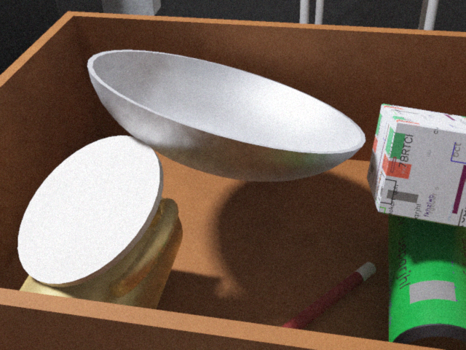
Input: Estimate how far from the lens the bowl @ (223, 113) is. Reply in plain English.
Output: 458 millimetres or so.
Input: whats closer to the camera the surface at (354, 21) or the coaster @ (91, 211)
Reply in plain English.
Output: The coaster @ (91, 211) is closer.
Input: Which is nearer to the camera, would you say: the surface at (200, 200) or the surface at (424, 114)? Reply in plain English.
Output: The surface at (424, 114) is the nearer one.
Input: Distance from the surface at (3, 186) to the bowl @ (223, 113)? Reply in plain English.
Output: Around 163 millimetres.
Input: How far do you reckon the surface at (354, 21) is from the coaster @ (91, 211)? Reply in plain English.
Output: Close to 2323 millimetres.
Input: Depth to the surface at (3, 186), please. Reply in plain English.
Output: It's about 418 millimetres away.
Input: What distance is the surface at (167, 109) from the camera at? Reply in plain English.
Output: Somewhere near 437 millimetres.
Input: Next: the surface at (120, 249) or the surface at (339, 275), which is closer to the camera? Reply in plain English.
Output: The surface at (120, 249), I think.
